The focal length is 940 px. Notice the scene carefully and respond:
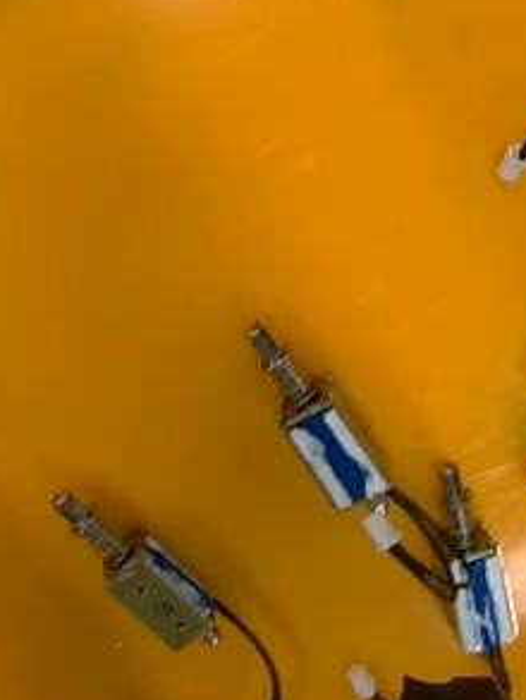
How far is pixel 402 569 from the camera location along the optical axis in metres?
0.271

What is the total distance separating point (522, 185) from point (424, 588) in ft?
0.385

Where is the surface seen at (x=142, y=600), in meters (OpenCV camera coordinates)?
(-0.031, 0.064, 0.246)

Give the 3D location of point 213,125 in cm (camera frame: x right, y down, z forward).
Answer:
(-1.1, -5.2, 21.2)

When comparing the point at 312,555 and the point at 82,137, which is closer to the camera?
the point at 82,137

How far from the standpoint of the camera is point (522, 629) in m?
0.285

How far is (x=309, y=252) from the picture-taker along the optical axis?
0.750 feet

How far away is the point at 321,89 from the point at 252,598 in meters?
0.141

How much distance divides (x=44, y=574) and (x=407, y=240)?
131 millimetres

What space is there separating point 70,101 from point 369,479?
0.116 meters

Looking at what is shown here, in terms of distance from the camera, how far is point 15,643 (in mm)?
263

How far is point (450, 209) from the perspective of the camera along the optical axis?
23.0 centimetres

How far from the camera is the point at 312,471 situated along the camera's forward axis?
0.781 feet

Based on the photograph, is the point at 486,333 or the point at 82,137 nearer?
the point at 82,137

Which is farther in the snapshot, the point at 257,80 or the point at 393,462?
the point at 393,462

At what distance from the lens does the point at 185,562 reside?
260 millimetres

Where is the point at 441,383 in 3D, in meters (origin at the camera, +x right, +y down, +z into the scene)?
(0.046, 0.008, 0.249)

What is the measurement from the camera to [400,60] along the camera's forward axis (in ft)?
0.699

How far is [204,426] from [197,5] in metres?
0.104

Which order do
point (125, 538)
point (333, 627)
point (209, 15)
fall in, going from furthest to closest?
point (333, 627)
point (125, 538)
point (209, 15)

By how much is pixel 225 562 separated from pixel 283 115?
122mm

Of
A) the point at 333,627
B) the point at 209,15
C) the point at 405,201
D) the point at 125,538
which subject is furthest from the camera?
the point at 333,627

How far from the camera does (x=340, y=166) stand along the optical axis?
0.221m
